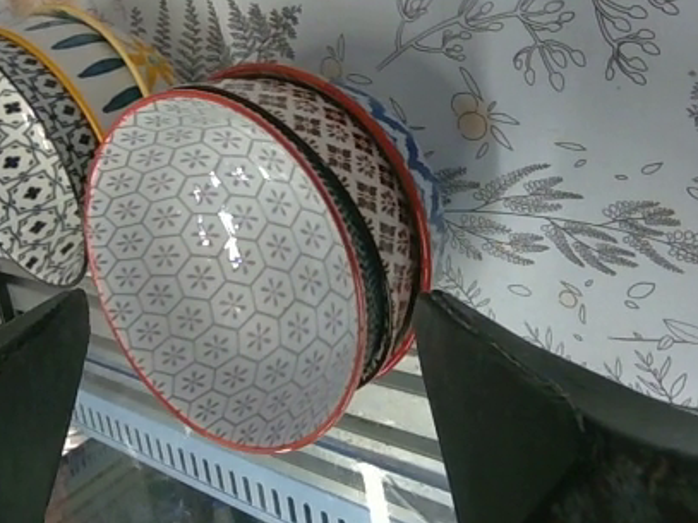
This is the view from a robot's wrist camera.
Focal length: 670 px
Prompt: sideways offset the bowl @ (223, 261) vs gripper
Tell me briefly.
Response: Estimate: 11 mm to the left.

Prompt: Would the gripper still be short of the bowl @ (223, 261) after advancing 83 mm in the direction it points? Answer yes or no.
Response: no

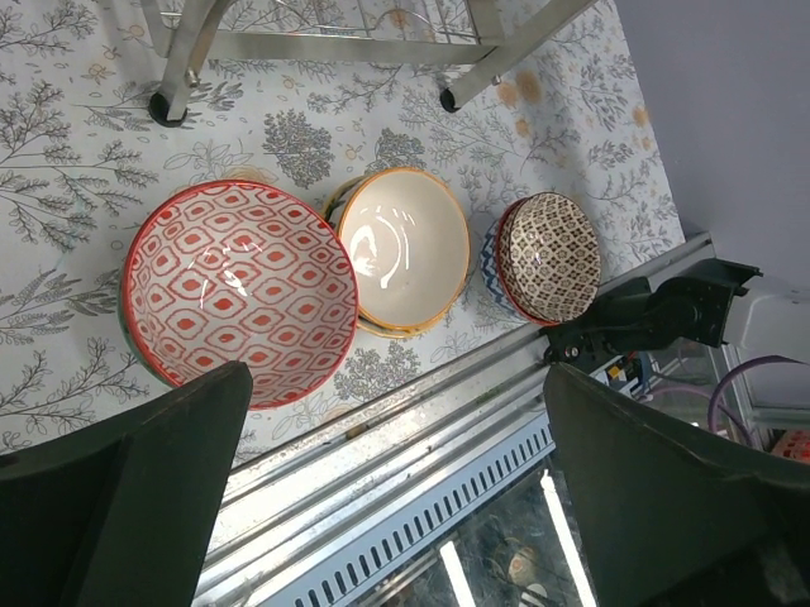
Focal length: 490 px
Prompt: sideways offset the red-and-white ceramic bowl @ (237, 275) vs gripper
Tell me briefly.
Response: Estimate: 97 mm to the left.

Prompt: Would the gripper still be short of the red-and-white ceramic bowl @ (237, 275) after advancing 60 mm in the direction it points? Answer yes or no.
Response: yes

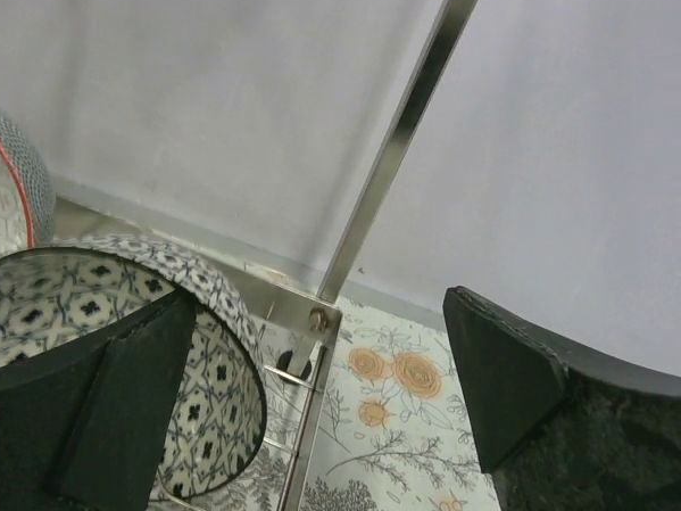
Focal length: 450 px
Prompt: sideways offset the blue-and-white patterned bowl @ (17, 192) vs gripper
Tell me briefly.
Response: Estimate: 136 mm to the left.

Prompt: Would the gripper still be short of the blue-and-white patterned bowl @ (17, 192) after advancing 45 mm in the direction it points? Answer yes or no.
Response: yes

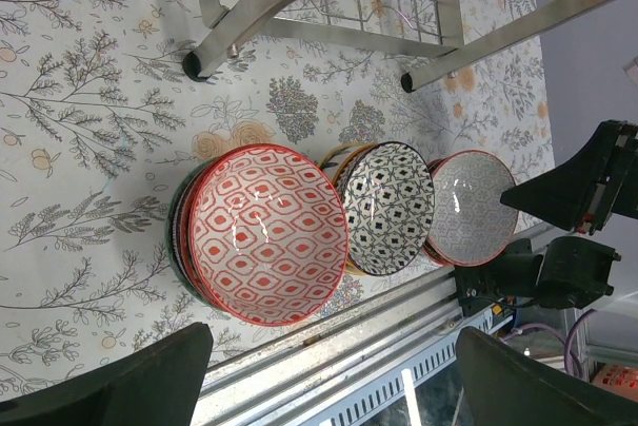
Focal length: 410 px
Prompt: sideways offset the red-and-white ceramic bowl @ (267, 221) vs gripper
Tell me briefly.
Response: Estimate: 51 mm to the left.

Prompt: Would the gripper still be short of the red-and-white ceramic bowl @ (267, 221) after advancing 90 mm in the direction it points? Answer yes or no.
Response: yes

